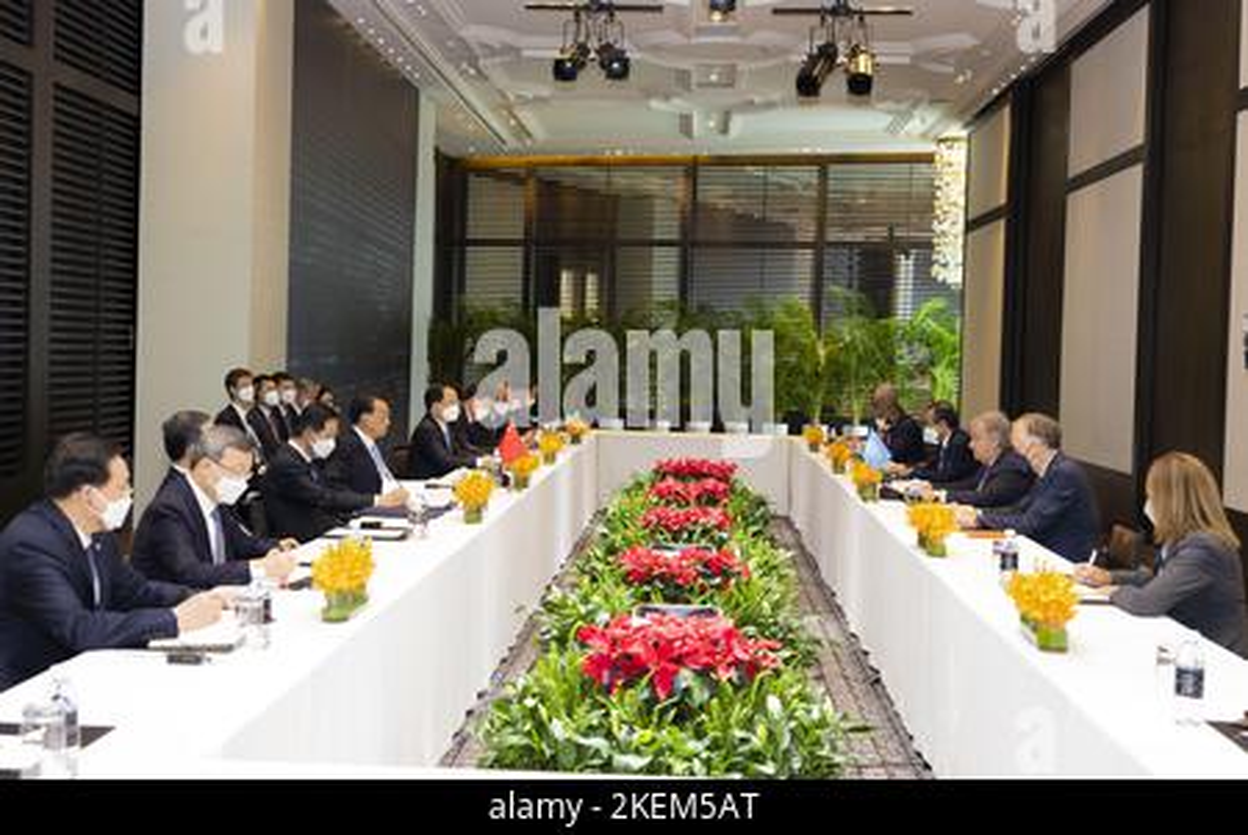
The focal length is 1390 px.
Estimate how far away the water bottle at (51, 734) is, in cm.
232.4
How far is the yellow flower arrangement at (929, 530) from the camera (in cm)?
518.4
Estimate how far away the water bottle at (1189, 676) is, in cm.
298.4
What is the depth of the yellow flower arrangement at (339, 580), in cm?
363.9
